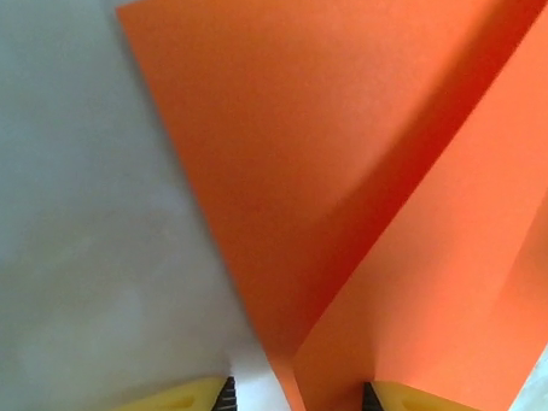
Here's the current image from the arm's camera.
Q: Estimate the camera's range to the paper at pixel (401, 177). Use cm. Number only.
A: 8.8
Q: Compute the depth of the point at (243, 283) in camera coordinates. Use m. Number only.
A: 0.084
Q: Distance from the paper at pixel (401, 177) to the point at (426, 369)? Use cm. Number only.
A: 5.0
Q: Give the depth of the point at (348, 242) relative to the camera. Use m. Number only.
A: 0.088
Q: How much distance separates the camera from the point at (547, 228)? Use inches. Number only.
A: 4.5
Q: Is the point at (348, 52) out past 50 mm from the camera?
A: yes
